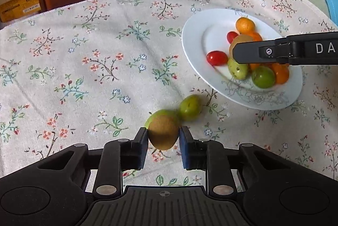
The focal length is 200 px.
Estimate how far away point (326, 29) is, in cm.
27.2
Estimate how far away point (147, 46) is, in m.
0.270
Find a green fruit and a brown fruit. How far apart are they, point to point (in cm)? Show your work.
Green fruit: pixel (190, 107), depth ~ 20.2 cm
Brown fruit: pixel (164, 133), depth ~ 15.3 cm
Difference across the image ~ 3.0 cm
Depth difference = 20.2 - 15.3 = 4.9 cm
Straight-line distance = sqrt(difference across the image**2 + depth difference**2) = sqrt(3.0**2 + 4.9**2) = 5.7 cm
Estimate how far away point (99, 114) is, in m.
0.206
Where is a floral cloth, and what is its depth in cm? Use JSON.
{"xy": [79, 64], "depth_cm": 23.9}
